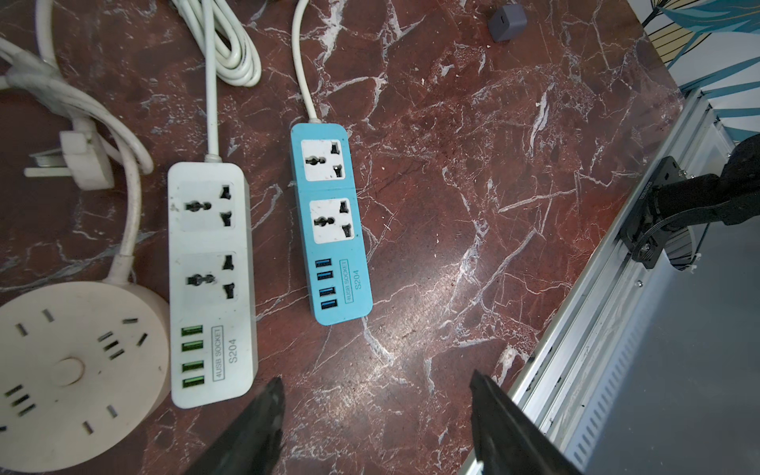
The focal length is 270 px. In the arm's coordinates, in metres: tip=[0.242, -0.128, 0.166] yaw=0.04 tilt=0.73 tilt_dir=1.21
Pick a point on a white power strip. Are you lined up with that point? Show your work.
White power strip: at (215, 355)
Spot straight below the gripper: (321, 329)
Gap right in the image ~ -0.076 m
Gap up in the image ~ -0.009 m
Image right, in the arm's axes = (cos(yaw), sin(yaw)) = (cos(0.04), sin(0.04)) = (0.999, 0.040)
Image up, in the arm's axes = (-sin(yaw), cos(yaw)) = (-0.040, 0.999)
Move = gap right * image right + gap up * image up = -0.076 * (0.999, 0.040) + (-0.009) * (-0.040, 0.999) = (-0.076, -0.012) m
New position = tip + move = (0.242, -0.128) + (-0.076, -0.012) = (0.166, -0.140) m
Length of the move = sqrt((-0.076)**2 + (-0.012)**2) = 0.077 m
Lined up (within 0.02 m)? 0.077 >= 0.02, so no
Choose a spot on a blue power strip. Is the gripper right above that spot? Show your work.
Blue power strip: at (323, 170)
Spot straight below the gripper: (321, 329)
Gap right in the image ~ -0.008 m
Gap up in the image ~ 0.126 m
Image right, in the arm's axes = (cos(yaw), sin(yaw)) = (cos(0.04), sin(0.04)) = (0.999, 0.040)
Image up, in the arm's axes = (-sin(yaw), cos(yaw)) = (-0.040, 0.999)
Move = gap right * image right + gap up * image up = -0.008 * (0.999, 0.040) + 0.126 * (-0.040, 0.999) = (-0.013, 0.126) m
New position = tip + move = (0.242, -0.128) + (-0.013, 0.126) = (0.229, -0.002) m
Length of the move = sqrt((-0.013)**2 + 0.126**2) = 0.127 m
Lined up (within 0.02 m)? 0.127 >= 0.02, so no
